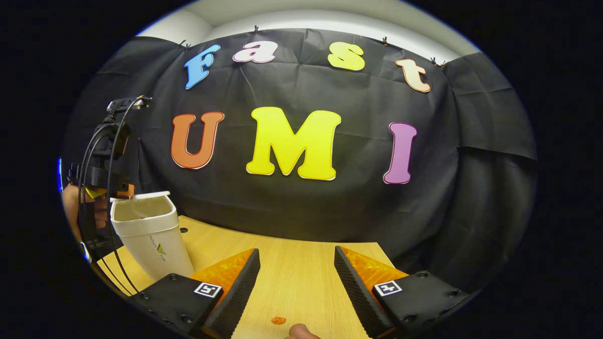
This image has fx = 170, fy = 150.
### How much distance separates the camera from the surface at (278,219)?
I'd say 25.7 inches.

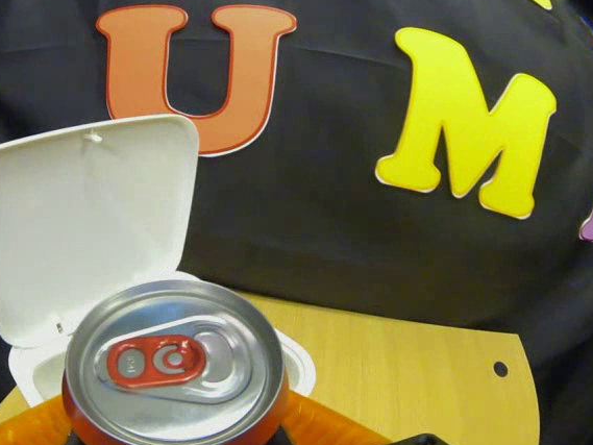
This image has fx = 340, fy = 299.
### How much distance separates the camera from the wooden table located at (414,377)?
I'd say 22.7 inches.

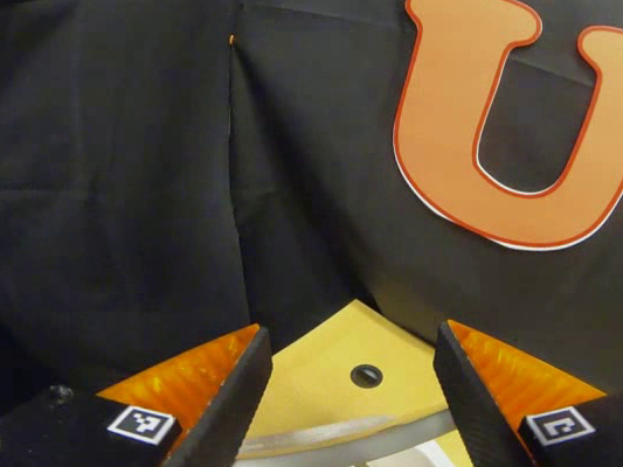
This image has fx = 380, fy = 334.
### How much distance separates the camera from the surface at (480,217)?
I'd say 14.5 inches.

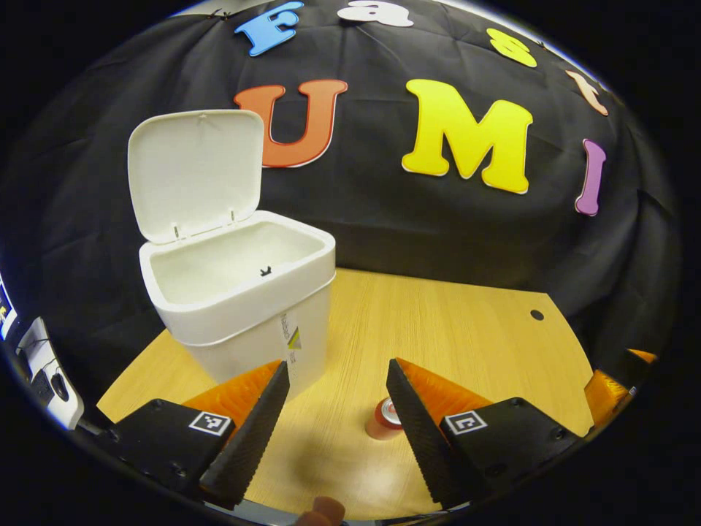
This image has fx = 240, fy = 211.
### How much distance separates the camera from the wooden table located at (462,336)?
I'd say 17.8 inches.

